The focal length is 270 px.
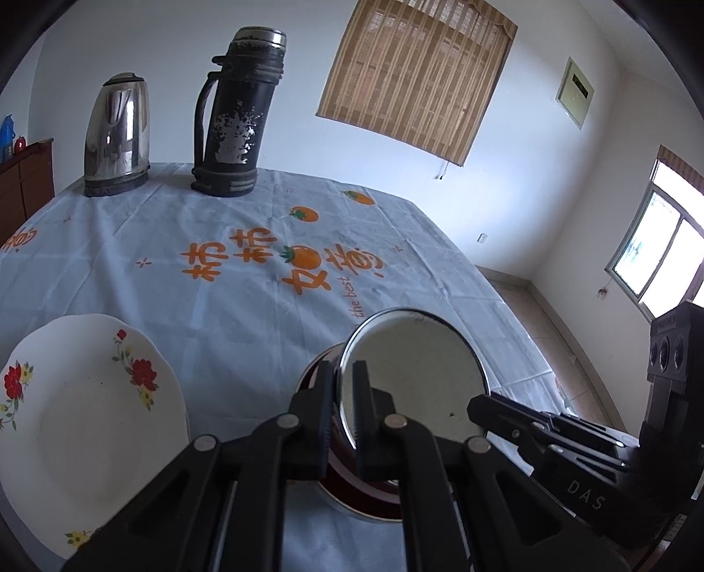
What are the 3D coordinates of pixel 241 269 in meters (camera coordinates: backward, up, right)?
(-0.301, 0.037, -0.121)

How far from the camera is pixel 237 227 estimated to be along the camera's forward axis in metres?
0.366

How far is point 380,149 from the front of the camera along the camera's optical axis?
1626 mm

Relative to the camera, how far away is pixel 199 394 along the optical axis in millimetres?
176

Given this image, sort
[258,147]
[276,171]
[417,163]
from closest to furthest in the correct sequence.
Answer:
1. [258,147]
2. [276,171]
3. [417,163]

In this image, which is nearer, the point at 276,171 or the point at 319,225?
the point at 319,225

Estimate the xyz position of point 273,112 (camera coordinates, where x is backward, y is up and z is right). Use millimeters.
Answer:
(-1332, 1169, -435)

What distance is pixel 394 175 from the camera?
1.773 m

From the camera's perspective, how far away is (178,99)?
107.7cm

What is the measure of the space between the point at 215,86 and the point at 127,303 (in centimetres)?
167.1

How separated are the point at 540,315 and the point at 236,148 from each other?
3.256 metres

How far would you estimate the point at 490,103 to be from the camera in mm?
1417

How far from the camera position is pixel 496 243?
2.349 metres

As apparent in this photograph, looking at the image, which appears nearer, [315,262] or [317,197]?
[315,262]

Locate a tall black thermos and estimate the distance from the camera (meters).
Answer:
(238, 115), 0.344 meters

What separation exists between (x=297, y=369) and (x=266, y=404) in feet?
0.146

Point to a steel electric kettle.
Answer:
[117,137]

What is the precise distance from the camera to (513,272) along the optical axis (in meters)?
2.663

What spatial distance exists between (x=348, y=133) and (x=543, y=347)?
2437mm
